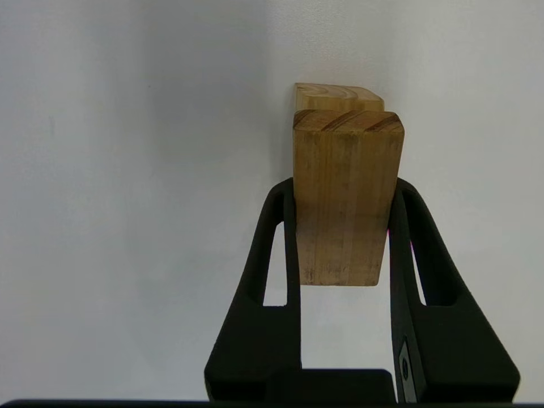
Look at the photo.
Q: Can you tell how far the spot at pixel column 72, row 135 is from the camera in centimeters?
A: 20.9
Q: The spot at pixel column 466, row 58 is how far from the spot at pixel column 2, row 27 in centimeters?
A: 23.6
Q: distance from camera to the spot at pixel column 2, row 27 in centimeters?
A: 18.9
Q: What depth does the camera see the spot at pixel column 93, row 246 at in centimeters?
A: 23.8
Q: How far is the spot at pixel column 505, row 110 located from the spot at pixel column 93, row 246 in centimeters?
A: 26.3
Q: The spot at pixel column 240, row 172 and the spot at pixel column 134, row 105: distance in centimeters?
A: 6.7
